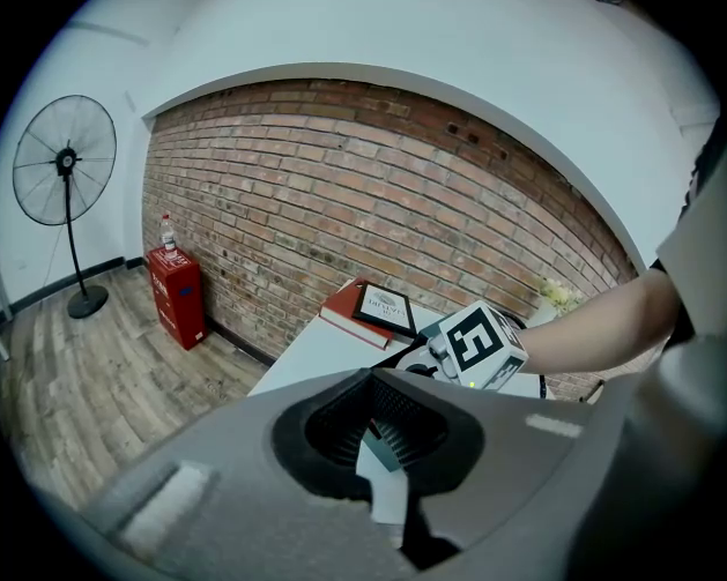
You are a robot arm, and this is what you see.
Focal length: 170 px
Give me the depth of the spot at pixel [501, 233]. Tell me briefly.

The distance from the camera to the spot at pixel [501, 233] is 0.504 meters.

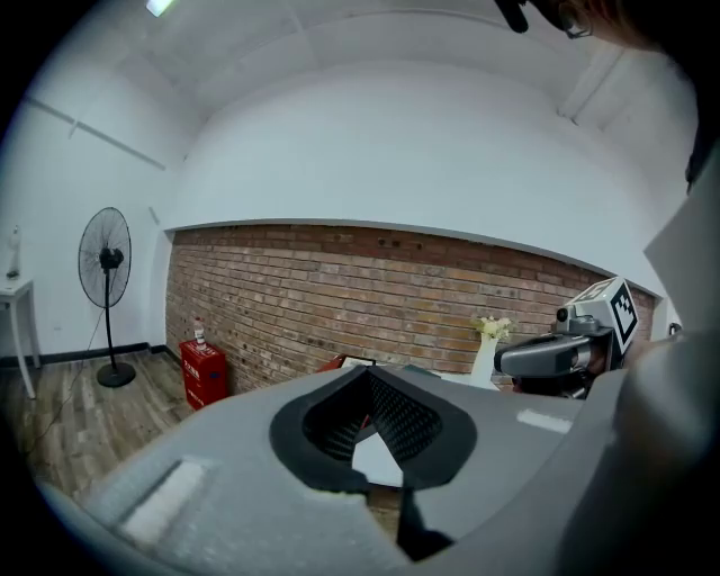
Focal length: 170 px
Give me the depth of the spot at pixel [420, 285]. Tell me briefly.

The distance from the camera to the spot at pixel [420, 285] is 0.828 meters.

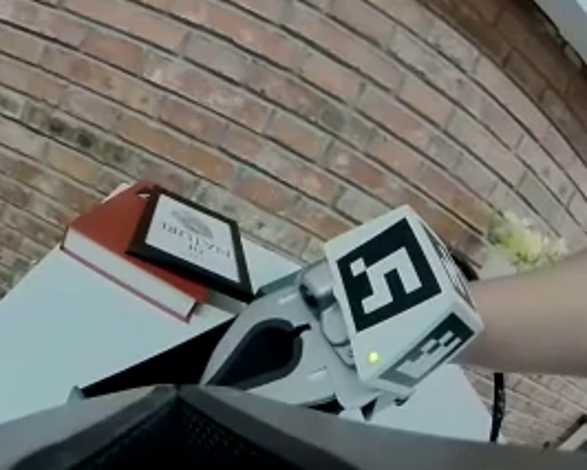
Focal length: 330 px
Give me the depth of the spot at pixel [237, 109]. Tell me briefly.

The distance from the camera to the spot at pixel [237, 109] is 0.568 meters.

